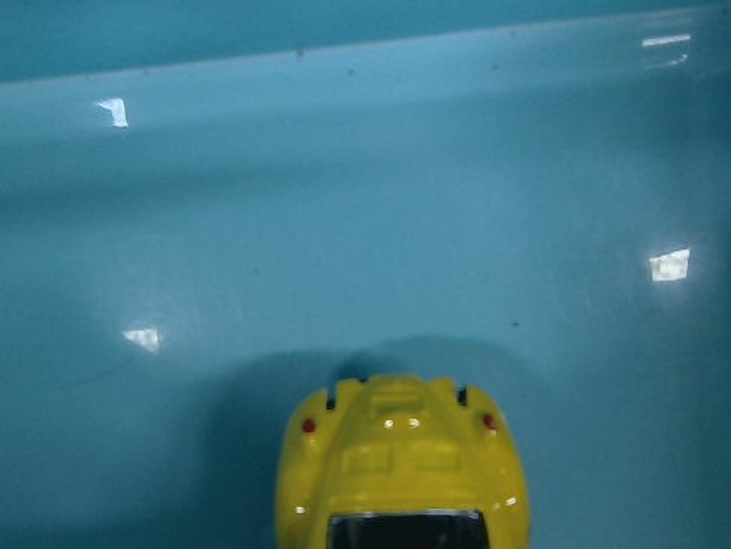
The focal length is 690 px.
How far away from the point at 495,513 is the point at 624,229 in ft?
0.252

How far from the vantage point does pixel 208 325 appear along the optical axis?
0.159 m

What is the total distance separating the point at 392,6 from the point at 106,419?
0.112m

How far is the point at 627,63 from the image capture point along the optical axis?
159 millimetres

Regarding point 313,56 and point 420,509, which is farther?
point 313,56

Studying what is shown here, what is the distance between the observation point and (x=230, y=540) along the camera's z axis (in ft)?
0.534

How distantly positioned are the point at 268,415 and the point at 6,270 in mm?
69

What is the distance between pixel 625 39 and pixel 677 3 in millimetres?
13

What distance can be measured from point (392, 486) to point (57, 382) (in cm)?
8.7

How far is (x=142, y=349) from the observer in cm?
15.9

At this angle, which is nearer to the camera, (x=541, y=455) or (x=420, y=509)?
(x=420, y=509)

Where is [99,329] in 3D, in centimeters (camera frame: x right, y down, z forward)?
(-6.1, 1.3, 15.8)

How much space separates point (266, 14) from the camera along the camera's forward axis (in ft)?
0.442

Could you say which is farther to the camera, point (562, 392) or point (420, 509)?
point (562, 392)

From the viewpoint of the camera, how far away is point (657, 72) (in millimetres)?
159

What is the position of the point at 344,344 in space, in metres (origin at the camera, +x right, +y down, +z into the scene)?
(-0.005, 0.016, 0.161)

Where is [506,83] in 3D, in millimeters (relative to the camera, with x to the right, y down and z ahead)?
(32, -44, 158)

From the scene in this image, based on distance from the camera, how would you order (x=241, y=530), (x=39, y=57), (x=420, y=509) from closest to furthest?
(x=420, y=509)
(x=39, y=57)
(x=241, y=530)

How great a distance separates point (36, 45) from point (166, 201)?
4.2cm

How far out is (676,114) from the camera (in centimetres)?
16.0

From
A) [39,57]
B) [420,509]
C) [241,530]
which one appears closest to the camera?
[420,509]

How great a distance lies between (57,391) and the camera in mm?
158

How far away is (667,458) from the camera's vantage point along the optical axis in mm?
166
